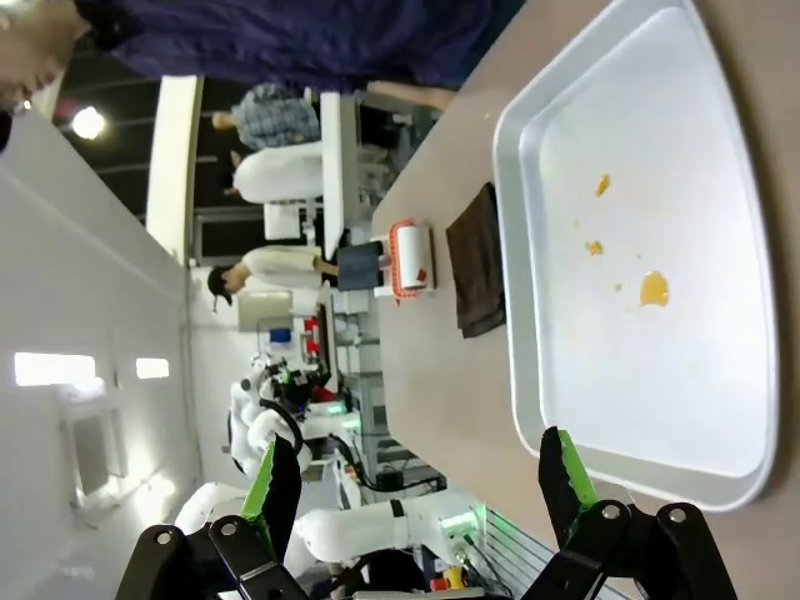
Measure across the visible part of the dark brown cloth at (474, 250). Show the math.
Real size ≈ 17.3 cm
Opposite edges: (470, 204), (482, 332)
Size in pixels = √((482 - 470)² + (332 - 204)²) = 129 px
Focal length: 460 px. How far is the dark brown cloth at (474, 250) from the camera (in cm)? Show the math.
Distance from the camera = focal length · real size / size in pixels = 460 · 17.3 / 129 = 61.7 cm
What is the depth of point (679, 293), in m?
0.276
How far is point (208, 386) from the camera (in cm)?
572.5
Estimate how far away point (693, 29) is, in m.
0.222
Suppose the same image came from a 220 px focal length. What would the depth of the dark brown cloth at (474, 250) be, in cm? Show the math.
Distance from the camera = focal length · real size / size in pixels = 220 · 17.3 / 129 = 29.5 cm
